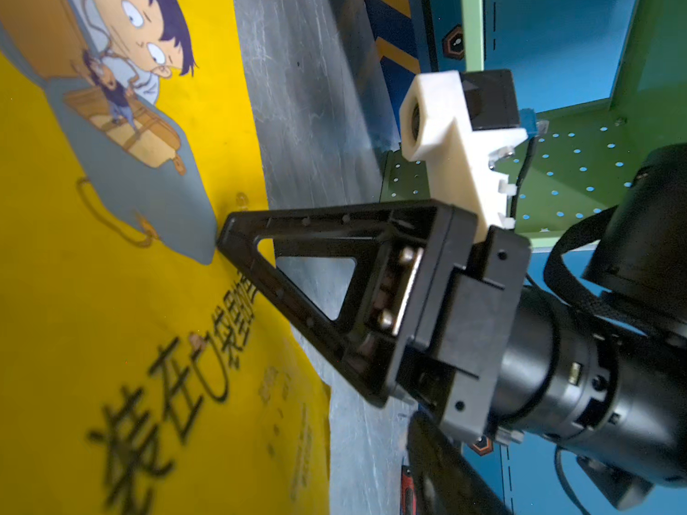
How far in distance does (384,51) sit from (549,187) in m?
0.29

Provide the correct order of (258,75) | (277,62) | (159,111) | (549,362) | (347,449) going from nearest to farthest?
1. (159,111)
2. (549,362)
3. (258,75)
4. (277,62)
5. (347,449)

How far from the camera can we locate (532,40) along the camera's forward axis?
1.462 feet

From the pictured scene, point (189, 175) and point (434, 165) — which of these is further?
point (434, 165)

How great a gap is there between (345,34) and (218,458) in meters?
0.38

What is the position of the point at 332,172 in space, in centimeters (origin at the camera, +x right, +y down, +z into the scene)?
(-1.2, -7.4, 28.5)

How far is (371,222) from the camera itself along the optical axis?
109 millimetres

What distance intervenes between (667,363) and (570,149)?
1.087ft

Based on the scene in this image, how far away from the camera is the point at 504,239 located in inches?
4.09

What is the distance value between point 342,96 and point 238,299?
26.6cm

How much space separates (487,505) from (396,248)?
67 millimetres

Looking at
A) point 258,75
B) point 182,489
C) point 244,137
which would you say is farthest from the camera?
point 258,75

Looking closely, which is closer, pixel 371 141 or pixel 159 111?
pixel 159 111

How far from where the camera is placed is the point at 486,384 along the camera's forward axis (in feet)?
0.32

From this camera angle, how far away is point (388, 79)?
49.9 cm

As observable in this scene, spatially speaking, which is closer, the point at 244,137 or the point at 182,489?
the point at 182,489

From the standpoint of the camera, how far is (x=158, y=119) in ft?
0.32

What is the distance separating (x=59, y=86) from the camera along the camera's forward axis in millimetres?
66

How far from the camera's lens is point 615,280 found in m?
0.14

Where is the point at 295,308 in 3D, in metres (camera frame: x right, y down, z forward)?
(-0.017, 0.017, 0.108)

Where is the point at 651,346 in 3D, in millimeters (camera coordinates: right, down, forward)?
(124, 34, 138)

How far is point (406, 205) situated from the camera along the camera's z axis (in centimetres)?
10.6
